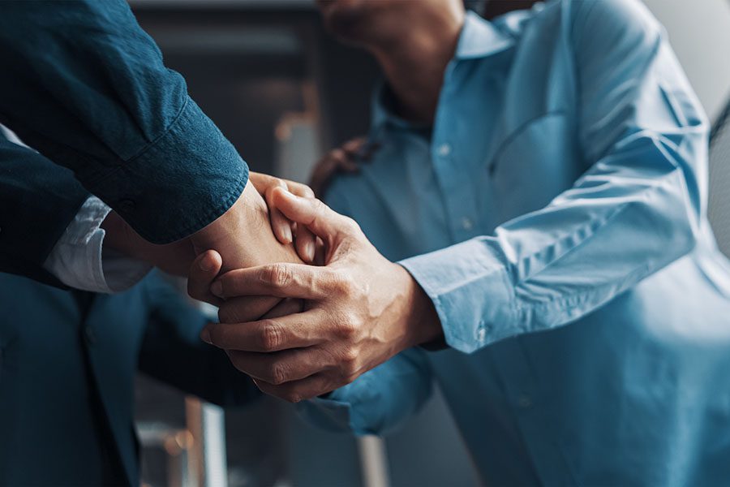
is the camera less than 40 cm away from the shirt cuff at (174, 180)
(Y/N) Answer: N.
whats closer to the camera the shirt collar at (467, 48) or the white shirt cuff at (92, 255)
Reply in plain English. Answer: Measured from the camera, the closer of the shirt collar at (467, 48) and the white shirt cuff at (92, 255) is the white shirt cuff.
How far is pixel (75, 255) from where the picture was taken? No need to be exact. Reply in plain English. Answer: The image puts pixel (75, 255) at a depth of 83 cm.
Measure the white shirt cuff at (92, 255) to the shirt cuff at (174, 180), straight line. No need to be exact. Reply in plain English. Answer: The actual distance between the white shirt cuff at (92, 255) and the shirt cuff at (174, 180) is close to 13 cm.
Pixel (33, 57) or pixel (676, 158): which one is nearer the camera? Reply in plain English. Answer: Looking at pixel (33, 57) and pixel (676, 158), the camera sits closer to pixel (33, 57).
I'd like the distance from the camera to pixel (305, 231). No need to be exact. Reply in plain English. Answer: Along the camera's viewing axis, pixel (305, 231) is 88 cm out.
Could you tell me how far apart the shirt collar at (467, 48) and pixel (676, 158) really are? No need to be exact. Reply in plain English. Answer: The vector from the shirt collar at (467, 48) to pixel (676, 158) has a length of 30 cm.
